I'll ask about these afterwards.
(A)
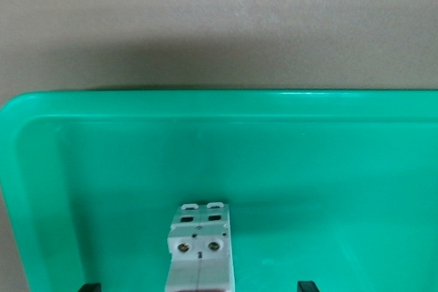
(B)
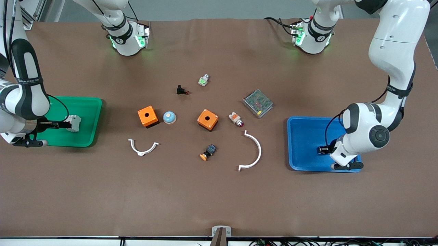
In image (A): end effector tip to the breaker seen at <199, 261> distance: 2.9 centimeters
